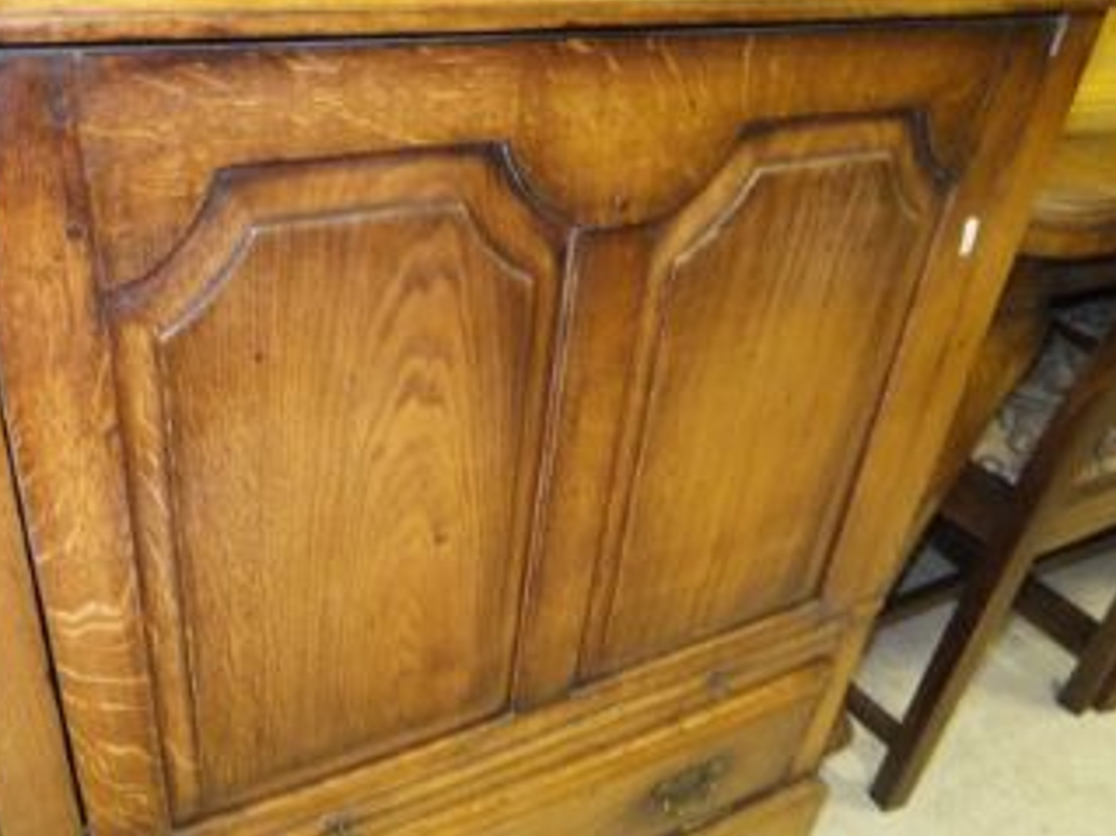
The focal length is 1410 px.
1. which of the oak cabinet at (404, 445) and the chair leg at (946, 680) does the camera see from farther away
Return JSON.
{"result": "chair leg"}
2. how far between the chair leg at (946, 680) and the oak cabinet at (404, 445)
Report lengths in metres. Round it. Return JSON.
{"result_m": 0.8}
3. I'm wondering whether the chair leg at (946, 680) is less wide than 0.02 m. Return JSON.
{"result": false}
